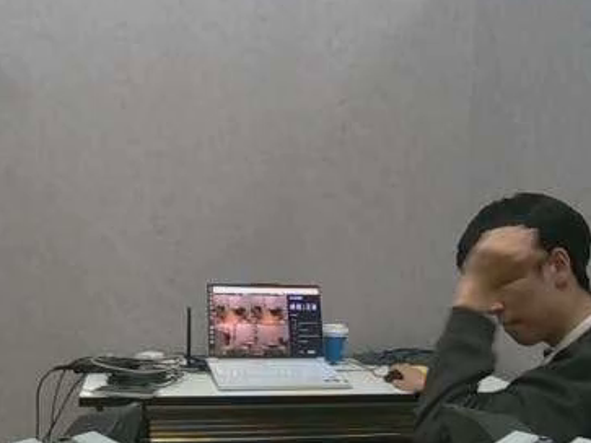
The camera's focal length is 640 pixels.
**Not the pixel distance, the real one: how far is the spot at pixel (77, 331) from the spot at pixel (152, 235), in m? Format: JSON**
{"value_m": 0.38}

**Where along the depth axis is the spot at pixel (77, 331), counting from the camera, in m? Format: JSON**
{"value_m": 1.93}

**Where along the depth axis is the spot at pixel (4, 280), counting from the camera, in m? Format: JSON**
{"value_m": 1.88}

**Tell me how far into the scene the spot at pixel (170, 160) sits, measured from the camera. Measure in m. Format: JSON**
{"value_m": 2.02}

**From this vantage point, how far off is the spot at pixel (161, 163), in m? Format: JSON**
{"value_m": 2.01}

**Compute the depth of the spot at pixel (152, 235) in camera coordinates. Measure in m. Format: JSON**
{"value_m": 2.00}

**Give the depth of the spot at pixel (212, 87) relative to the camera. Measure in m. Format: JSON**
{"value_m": 2.06}

